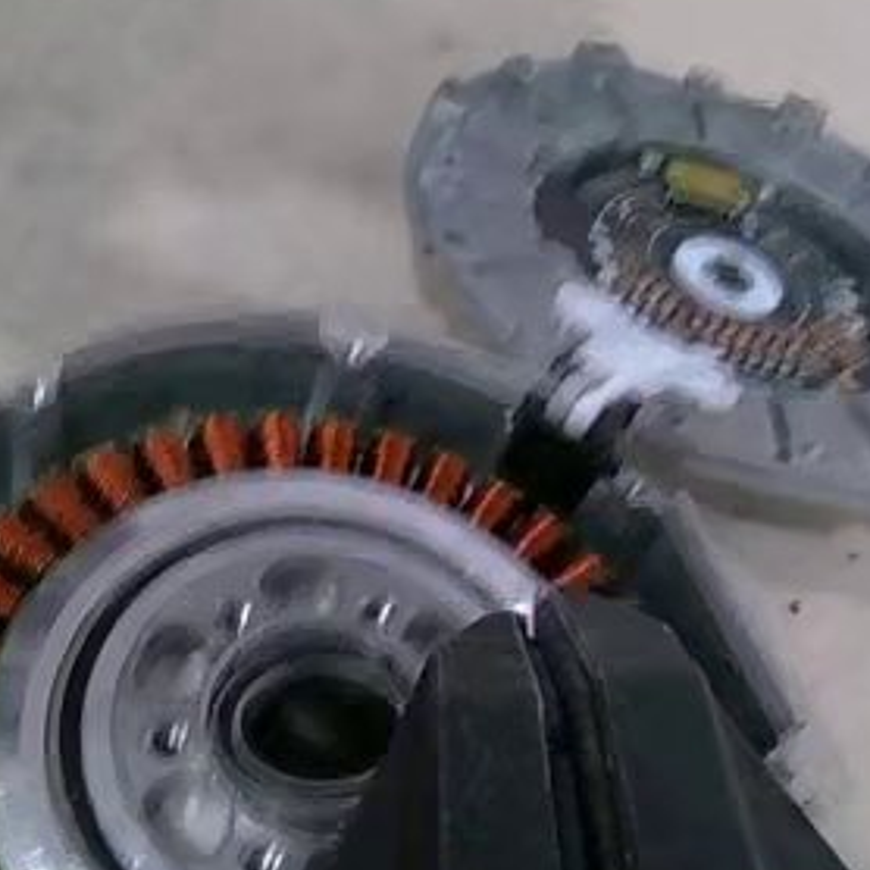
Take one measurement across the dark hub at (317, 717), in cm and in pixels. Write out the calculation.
Actual size: about 1.1 cm
Edges: (317, 668), (317, 783)
Size in pixels = 783 - 668 = 115 px
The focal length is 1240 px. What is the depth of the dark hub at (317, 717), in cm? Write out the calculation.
Distance from the camera = focal length * actual size / size in pixels = 1240 * 1.1 / 115 = 11.9 cm
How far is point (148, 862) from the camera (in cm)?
10.3
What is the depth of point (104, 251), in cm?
17.4
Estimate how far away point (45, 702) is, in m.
0.110
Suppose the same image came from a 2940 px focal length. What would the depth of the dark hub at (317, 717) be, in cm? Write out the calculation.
Distance from the camera = focal length * actual size / size in pixels = 2940 * 1.1 / 115 = 28.1 cm
